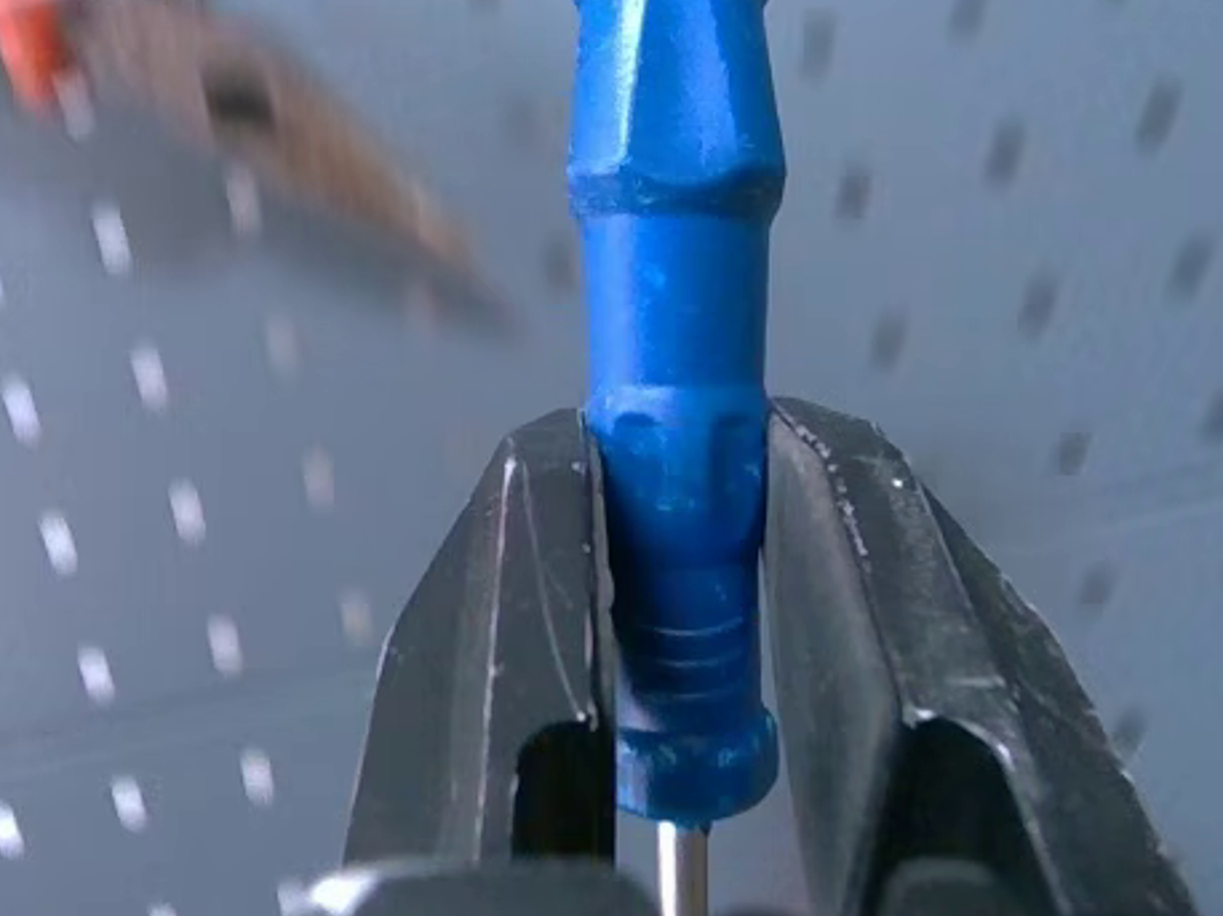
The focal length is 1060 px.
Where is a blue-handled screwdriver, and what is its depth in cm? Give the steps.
Location: (671, 241)
Endpoints: (588, 345), (765, 345)
Apparent size = 765 − 588 = 177 px
Actual size ≈ 1.6 cm
Depth = focal length × actual size ÷ apparent size = 1060 × 1.6 ÷ 177 = 9.6 cm
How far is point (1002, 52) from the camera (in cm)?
18.8
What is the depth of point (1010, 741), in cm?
6.1
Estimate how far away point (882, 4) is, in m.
0.186
